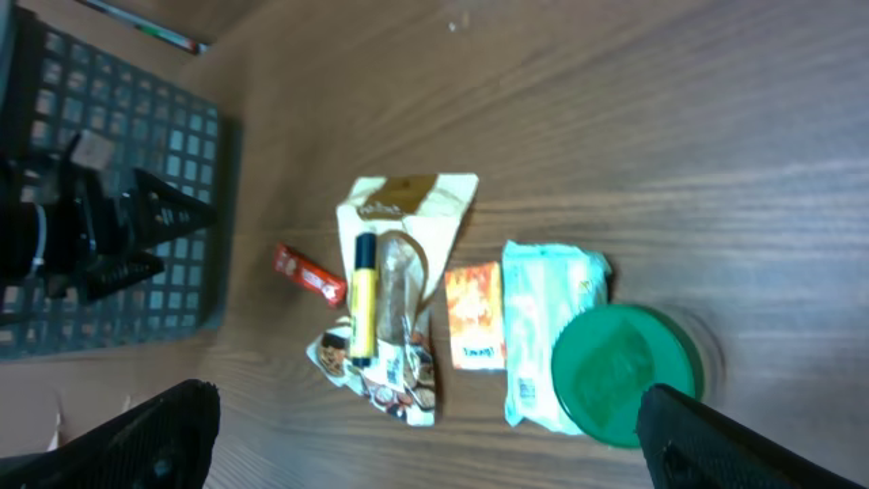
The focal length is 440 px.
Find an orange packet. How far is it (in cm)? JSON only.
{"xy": [475, 311], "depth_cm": 32.9}
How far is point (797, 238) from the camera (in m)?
0.231
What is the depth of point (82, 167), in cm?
36.4
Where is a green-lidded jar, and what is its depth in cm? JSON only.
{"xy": [629, 347], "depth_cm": 20.2}
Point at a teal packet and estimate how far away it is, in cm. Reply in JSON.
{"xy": [557, 273], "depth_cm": 28.5}
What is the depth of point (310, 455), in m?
0.474
